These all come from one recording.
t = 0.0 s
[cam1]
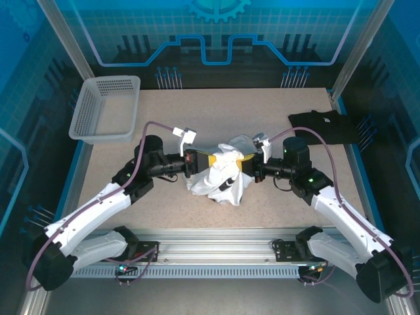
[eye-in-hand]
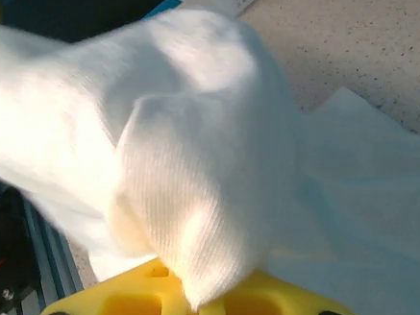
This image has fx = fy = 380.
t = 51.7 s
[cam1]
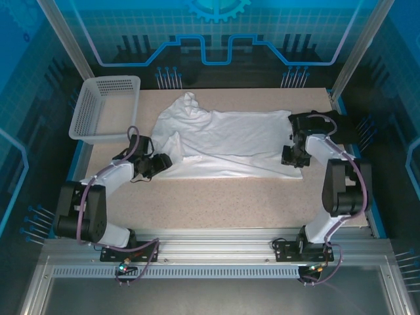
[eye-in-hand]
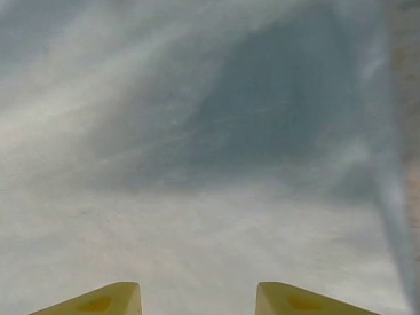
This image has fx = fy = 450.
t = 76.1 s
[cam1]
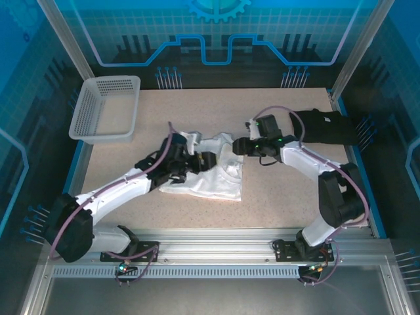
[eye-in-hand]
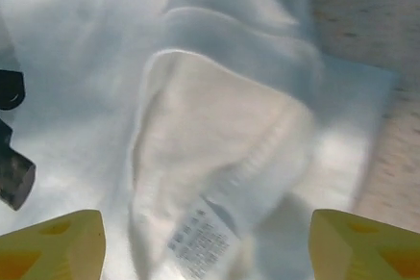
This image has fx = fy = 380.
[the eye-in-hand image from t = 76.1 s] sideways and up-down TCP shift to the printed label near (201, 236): 0.001 metres to the left, 0.059 metres down
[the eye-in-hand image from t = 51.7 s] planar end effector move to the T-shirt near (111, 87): 0.022 metres to the left, 0.033 metres up
